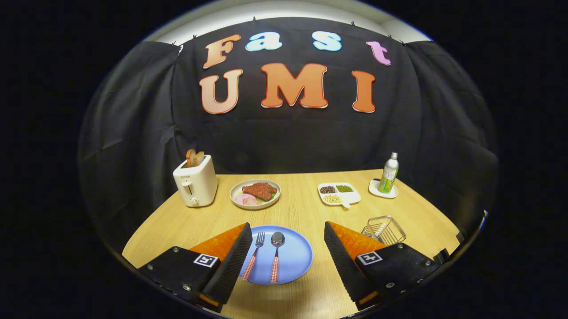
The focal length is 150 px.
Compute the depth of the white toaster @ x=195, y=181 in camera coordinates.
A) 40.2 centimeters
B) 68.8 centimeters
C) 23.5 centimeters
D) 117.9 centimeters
A
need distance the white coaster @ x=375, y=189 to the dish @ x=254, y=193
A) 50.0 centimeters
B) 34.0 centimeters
A
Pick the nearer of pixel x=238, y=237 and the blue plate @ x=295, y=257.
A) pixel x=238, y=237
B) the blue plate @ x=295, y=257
A
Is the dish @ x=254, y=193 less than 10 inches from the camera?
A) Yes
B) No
B
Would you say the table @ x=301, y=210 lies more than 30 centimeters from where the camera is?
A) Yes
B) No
A
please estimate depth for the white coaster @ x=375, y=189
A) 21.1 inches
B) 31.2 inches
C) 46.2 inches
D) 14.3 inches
A
